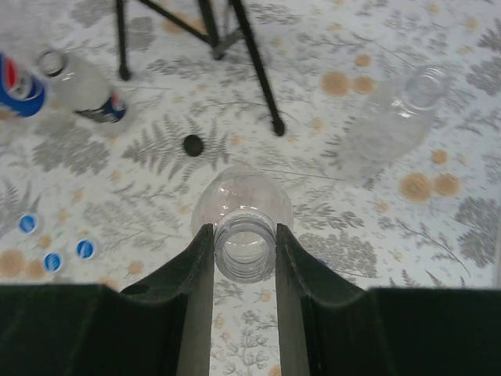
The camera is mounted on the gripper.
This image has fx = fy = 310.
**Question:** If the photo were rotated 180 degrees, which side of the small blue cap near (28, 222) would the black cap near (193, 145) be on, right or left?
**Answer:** Left.

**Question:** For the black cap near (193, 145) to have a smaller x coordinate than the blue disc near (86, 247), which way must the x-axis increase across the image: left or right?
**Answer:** Left.

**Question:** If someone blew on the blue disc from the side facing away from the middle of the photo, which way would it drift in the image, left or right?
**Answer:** Right.

